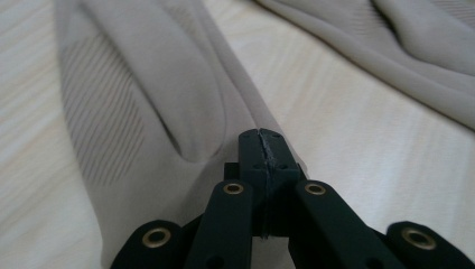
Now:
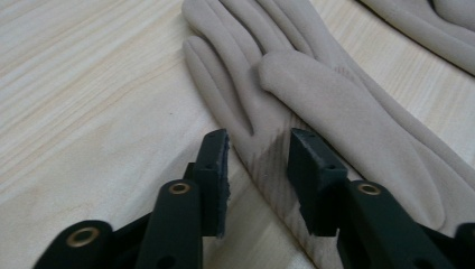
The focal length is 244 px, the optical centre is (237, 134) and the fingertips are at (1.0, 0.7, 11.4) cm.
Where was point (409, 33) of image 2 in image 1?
[376, 72]
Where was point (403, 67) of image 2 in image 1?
[374, 114]
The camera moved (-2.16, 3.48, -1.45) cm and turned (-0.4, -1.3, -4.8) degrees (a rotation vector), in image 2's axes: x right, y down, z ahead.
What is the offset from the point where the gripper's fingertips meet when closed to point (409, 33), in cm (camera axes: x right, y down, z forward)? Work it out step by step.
Same point in image 1: (376, 72)
Lens distortion: small
With the camera's turn undone = (376, 72) rotated by (0.4, 1.3, 4.8) degrees = (389, 82)
Parallax in y = 82 - 33 = 49 px
Pixels from centre = 82 - 134 = -52 px
Depth = (focal length · move down - pixels from centre · move ahead) / parallax = (244 · 3.48 - (-52) · (-1.45)) / 49 = (849.12 - 75.4) / 49 = 773.72 / 49 = 15.8 cm
Right of the camera ≈ 11.3 cm
Down from the camera ≈ -6.7 cm
From the fingertips = (right, down, depth) - fingertips = (11.3, -6.7, 15.8) - (1.0, 0.7, 11.4) = (10.3, -7.4, 4.4) cm
Between the fingers? no
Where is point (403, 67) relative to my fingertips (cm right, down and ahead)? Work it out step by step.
Same point in image 1: (374, 114)
Lens distortion: small
With the camera's turn undone = (374, 114) rotated by (0.4, 1.3, 4.8) degrees = (383, 124)
Parallax in y = 124 - 67 = 57 px
Pixels from centre = 124 - 134 = -10 px
Depth = (focal length · move down - pixels from centre · move ahead) / parallax = (244 · 3.48 - (-10) · (-1.45)) / 57 = (849.12 - 14.5) / 57 = 834.62 / 57 = 14.6 cm
Right of the camera ≈ 10.1 cm
Down from the camera ≈ -4.1 cm
From the fingertips = (right, down, depth) - fingertips = (10.1, -4.1, 14.6) - (1.0, 0.7, 11.4) = (9.1, -4.8, 3.2) cm
Between the fingers? no
